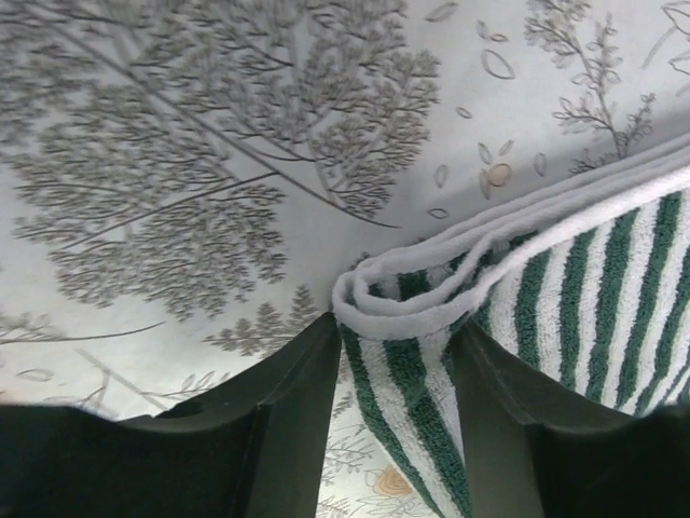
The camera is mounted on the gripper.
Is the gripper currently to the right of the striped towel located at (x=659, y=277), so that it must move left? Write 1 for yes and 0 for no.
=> 0
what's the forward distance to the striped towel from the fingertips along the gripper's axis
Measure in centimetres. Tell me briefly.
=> It's 2.8 centimetres.
